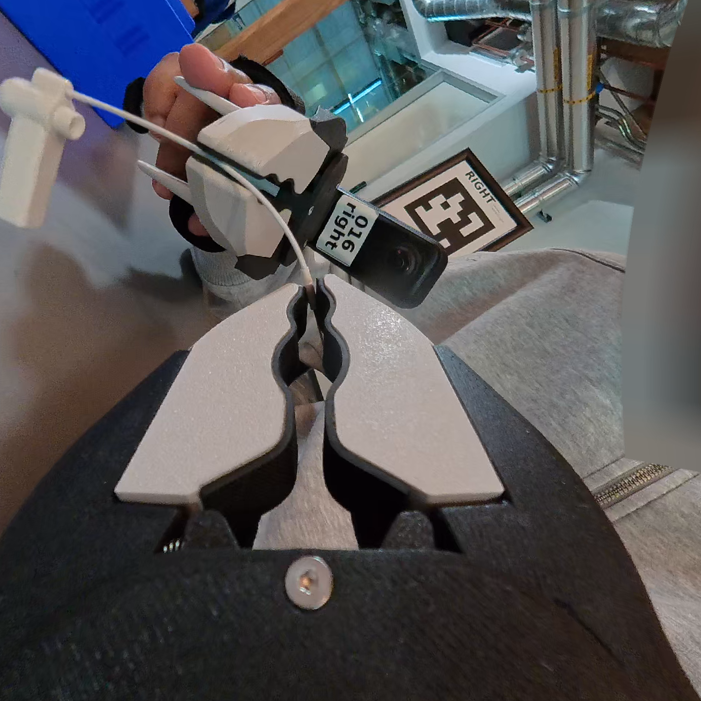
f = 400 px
How far apart, point to point, are the point at (99, 446) and the point at (9, 204)? Use centimetres. Number only.
9.1
How far apart, point to point, are the point at (205, 37) and the point at (242, 515)? Use centimetres. Number only.
430.0
How far apart, point to point, are the point at (401, 445) and the point at (131, 494)? Use centimetres. Number only.
4.6
In terms of distance to the camera, which is greater: the point at (205, 37) or the point at (131, 494)?
point at (205, 37)
Quick one: depth of the point at (99, 446)? Use centimetres. Number only.
7.0
What's the camera's distance to the point at (9, 204)? Use centimetres. Number only.
10.6
camera to the point at (401, 445) distance pls
Use centimetres. Number only.
7.5
Find which of the point at (334, 150) and the point at (242, 515) lies farther from the camera.
point at (334, 150)
